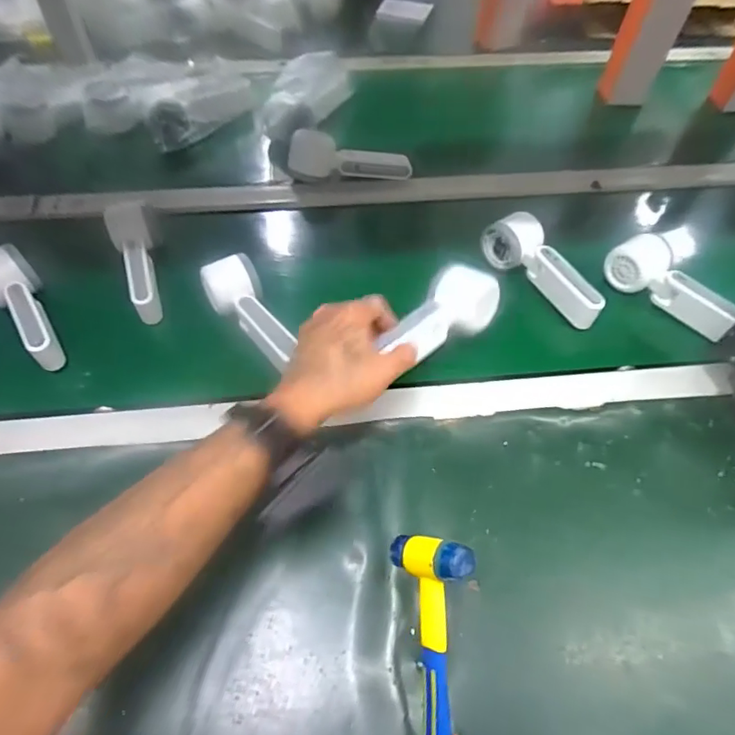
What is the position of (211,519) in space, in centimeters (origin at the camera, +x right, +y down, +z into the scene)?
(-10.3, 10.2, 33.3)

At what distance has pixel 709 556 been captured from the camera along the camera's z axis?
0.445m

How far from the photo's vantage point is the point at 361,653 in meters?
0.388

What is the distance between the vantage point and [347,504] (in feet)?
1.490

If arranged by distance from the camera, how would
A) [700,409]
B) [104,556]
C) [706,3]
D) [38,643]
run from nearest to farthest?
[38,643]
[104,556]
[700,409]
[706,3]

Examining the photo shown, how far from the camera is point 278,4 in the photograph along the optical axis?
0.901 m

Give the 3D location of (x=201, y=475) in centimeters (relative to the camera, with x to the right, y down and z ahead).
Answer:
(-11.1, 7.3, 33.7)

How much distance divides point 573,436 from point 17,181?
0.773 metres

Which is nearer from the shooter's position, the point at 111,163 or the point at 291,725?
the point at 291,725

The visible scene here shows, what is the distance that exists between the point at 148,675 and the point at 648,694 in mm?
396

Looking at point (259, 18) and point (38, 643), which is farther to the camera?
point (259, 18)

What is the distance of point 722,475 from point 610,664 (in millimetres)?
218

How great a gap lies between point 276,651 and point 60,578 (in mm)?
186

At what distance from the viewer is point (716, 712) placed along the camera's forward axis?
0.382m

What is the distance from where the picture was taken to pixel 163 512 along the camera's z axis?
0.317 m

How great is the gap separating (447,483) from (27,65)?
81.8 centimetres

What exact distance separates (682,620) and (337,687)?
0.945 ft

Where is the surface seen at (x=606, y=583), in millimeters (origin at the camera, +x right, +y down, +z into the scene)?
(206, 187, 435)

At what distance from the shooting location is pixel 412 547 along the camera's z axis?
328 millimetres

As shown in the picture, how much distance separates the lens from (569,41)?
0.965 meters

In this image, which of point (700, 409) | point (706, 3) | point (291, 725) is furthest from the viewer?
point (706, 3)

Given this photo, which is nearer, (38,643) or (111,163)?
(38,643)

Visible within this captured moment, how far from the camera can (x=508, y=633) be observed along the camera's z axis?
1.368 feet
